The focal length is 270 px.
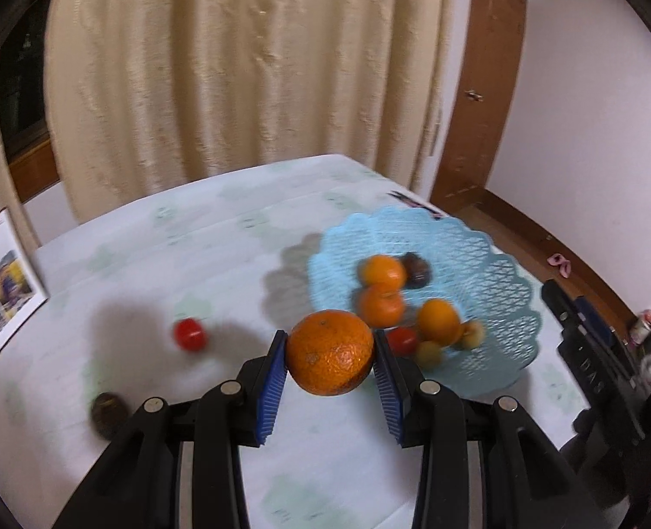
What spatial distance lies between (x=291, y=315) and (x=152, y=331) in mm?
136

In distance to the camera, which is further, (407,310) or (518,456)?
(407,310)

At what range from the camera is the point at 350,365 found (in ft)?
0.327

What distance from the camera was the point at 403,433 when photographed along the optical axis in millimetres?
61

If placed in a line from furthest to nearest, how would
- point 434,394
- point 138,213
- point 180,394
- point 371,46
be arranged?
1. point 371,46
2. point 138,213
3. point 180,394
4. point 434,394

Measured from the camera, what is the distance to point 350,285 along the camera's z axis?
0.249 meters

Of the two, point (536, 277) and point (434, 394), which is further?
point (536, 277)

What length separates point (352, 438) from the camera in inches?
6.21

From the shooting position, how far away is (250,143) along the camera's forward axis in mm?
607

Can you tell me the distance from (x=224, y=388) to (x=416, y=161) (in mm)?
1048

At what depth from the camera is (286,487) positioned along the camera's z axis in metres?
0.127

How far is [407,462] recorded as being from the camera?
0.470 feet

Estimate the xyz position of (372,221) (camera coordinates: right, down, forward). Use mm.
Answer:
(50, -45, 276)

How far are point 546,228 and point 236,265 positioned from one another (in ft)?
7.985

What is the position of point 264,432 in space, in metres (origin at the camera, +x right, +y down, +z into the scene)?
(-0.018, 0.050, 0.066)

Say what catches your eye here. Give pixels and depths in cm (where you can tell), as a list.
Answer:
- blue lattice basket (497, 295): 23.2 cm
- curtain (247, 78): 49.2 cm
- large orange (331, 352): 10.0 cm
- dark brown fruit (109, 413)
- red cherry tomato (188, 334): 18.7 cm
- table (324, 481): 13.2 cm

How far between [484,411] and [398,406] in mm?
29

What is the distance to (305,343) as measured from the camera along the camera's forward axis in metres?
0.104
